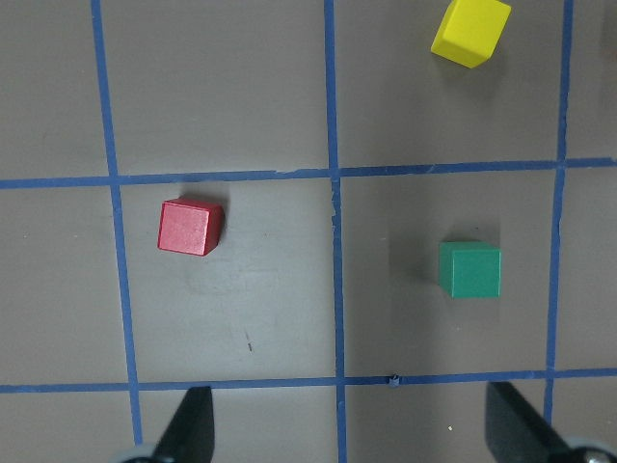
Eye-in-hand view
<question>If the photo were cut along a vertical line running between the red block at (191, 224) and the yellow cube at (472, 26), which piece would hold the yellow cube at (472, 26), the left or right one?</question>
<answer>Right.</answer>
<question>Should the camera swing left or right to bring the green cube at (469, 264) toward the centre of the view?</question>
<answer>Right.</answer>
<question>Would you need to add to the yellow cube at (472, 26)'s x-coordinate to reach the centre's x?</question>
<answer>No.</answer>
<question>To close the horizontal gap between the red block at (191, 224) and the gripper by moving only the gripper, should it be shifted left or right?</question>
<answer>Left.</answer>
